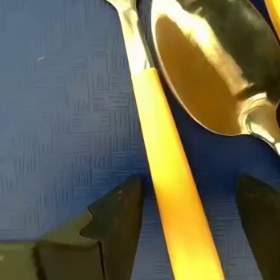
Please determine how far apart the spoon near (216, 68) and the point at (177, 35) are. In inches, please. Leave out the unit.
0.8
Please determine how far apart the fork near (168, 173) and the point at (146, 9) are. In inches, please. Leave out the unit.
2.5
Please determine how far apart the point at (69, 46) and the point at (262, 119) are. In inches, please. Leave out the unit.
3.2
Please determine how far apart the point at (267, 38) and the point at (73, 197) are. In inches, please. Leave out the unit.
3.9
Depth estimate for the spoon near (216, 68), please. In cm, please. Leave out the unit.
9.9
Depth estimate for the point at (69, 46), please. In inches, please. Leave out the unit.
4.2
